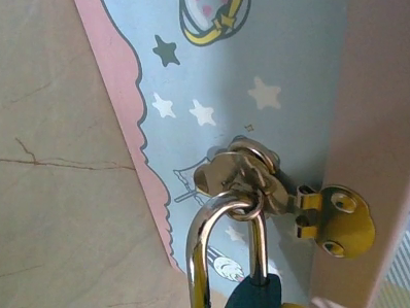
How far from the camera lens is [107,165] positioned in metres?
0.11

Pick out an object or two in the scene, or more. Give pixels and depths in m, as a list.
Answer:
- padlock (253, 300): 0.090 m
- pale blue tin (258, 24): 0.068 m

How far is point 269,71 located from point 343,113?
0.02 m

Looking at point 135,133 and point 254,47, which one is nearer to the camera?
point 254,47

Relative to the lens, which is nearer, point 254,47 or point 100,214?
point 254,47

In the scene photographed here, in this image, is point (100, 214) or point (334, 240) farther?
point (100, 214)

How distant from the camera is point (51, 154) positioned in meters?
0.10

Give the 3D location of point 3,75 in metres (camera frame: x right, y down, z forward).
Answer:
(-0.038, -0.015, 0.081)

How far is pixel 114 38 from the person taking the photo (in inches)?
3.53

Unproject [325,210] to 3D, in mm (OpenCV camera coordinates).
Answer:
(25, 12, 80)

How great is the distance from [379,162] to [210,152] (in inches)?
1.64

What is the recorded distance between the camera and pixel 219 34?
0.245ft

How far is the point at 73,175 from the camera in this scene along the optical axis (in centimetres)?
10.4

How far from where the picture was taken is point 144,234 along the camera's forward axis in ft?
0.46

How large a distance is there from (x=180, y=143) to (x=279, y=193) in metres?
0.03

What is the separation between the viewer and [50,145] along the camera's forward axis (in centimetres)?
9.5

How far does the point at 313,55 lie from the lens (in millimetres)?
65
